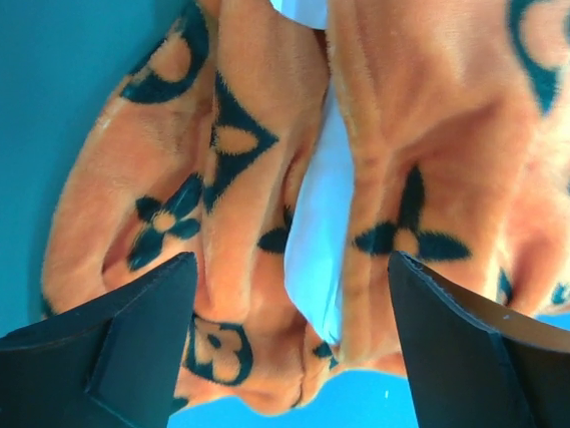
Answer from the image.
> Measure the straight-line distance from the pale strip at column 319, row 222 to the folds at column 264, row 150. Roughly is fine.
Estimated: 4 centimetres.
> Measure the straight-line distance from the spot at pixel column 53, row 238 to the spot at pixel column 357, row 222. Roughly is fine.
Estimated: 13 centimetres.
> Measure the straight-line distance from the spot at pixel column 449, row 77 to the spot at pixel column 133, row 5. Roughly is fine.
Estimated: 13 centimetres.
> Measure the straight-line distance from the spot at pixel column 111, row 329 to the spot at pixel column 534, row 89. Roughly is fine.
Estimated: 15 centimetres.
